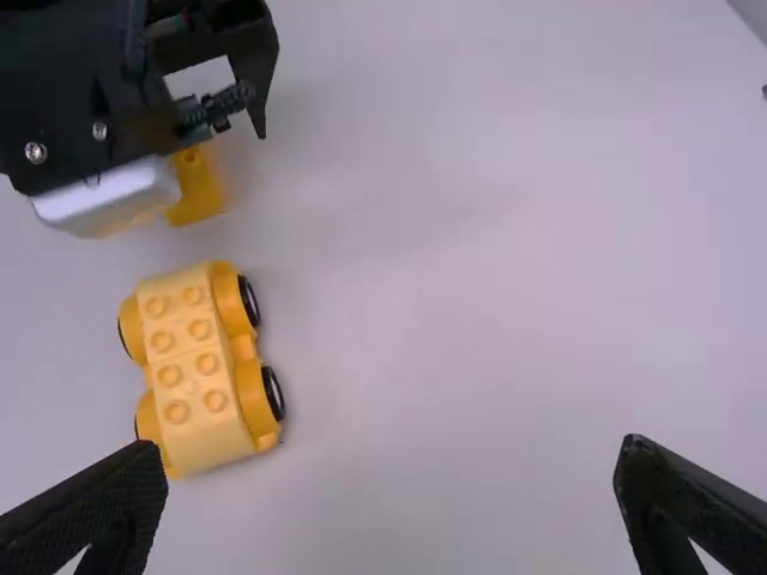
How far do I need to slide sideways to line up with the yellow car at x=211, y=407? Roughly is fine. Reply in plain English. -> Measured left/right from the fingertips, the yellow car at x=211, y=407 sits 3 inches left.
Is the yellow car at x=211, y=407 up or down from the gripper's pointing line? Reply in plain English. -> In the end effector's frame, the vertical direction toward the yellow car at x=211, y=407 is down.
